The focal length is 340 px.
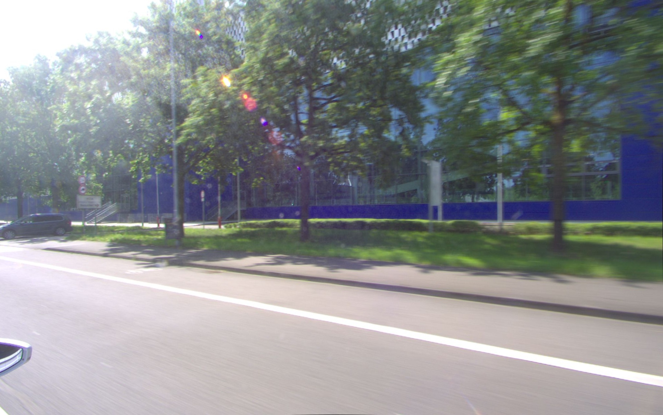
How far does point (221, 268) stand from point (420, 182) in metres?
44.0

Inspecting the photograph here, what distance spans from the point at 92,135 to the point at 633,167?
36.4m

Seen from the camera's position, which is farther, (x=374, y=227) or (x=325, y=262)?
(x=374, y=227)

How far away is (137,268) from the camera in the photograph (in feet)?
33.0

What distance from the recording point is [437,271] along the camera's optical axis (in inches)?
319

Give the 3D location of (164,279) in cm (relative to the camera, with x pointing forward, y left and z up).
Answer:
(823, 407, -154)

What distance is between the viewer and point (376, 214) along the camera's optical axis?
37066 millimetres

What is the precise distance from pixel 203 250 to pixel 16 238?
1932 cm

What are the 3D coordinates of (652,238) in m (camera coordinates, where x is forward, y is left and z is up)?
(14.30, -13.52, -0.98)

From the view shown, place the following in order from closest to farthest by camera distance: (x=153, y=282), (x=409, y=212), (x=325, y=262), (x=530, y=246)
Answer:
(x=153, y=282) < (x=325, y=262) < (x=530, y=246) < (x=409, y=212)

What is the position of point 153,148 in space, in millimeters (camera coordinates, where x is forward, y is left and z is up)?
(21153, 11160, 3897)

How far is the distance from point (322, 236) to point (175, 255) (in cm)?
913

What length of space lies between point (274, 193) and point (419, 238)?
5295 centimetres

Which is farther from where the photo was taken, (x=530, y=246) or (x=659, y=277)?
(x=530, y=246)

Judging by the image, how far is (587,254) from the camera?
36.1ft

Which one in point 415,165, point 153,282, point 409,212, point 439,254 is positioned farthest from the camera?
point 415,165

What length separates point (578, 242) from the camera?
45.9ft

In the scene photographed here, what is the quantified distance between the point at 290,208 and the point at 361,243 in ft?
93.7

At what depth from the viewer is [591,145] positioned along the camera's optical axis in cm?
1328

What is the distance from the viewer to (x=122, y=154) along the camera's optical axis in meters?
22.8

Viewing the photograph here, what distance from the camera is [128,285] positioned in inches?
297

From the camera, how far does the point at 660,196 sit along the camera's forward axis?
24.8m

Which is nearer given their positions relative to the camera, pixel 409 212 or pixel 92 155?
pixel 92 155
